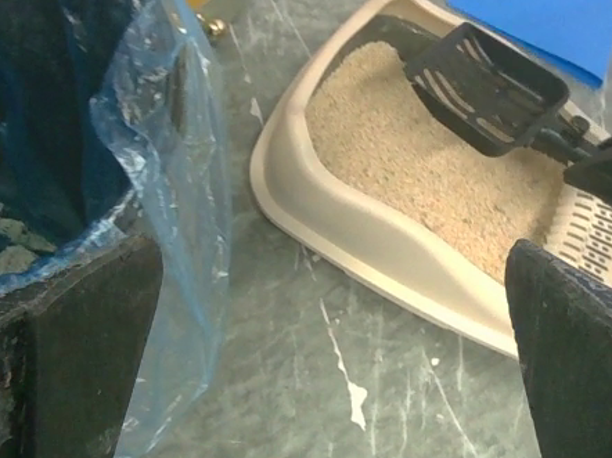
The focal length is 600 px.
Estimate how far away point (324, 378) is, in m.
0.50
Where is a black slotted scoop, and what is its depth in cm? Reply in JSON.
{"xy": [489, 92], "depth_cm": 49.8}
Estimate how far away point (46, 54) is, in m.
0.35
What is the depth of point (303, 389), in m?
0.49
